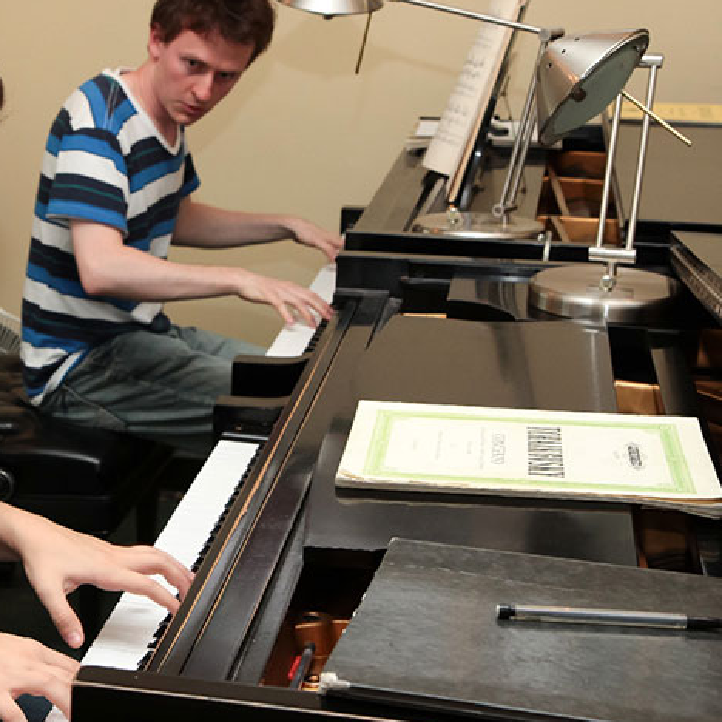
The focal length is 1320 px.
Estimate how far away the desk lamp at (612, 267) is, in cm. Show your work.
Opposite edges: (661, 55), (539, 311)
Real size: about 36.6 cm
Size in pixels = sqrt((661 - 539)^2 + (311 - 55)^2) = 284 px
Depth = focal length * real size / size in pixels = 1320 * 36.6 / 284 = 170.1 cm
